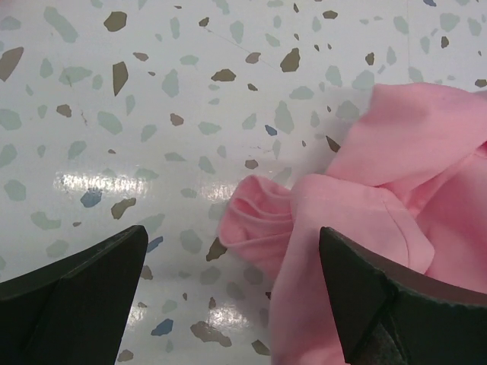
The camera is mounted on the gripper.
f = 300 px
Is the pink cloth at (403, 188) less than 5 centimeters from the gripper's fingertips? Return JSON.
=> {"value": false}
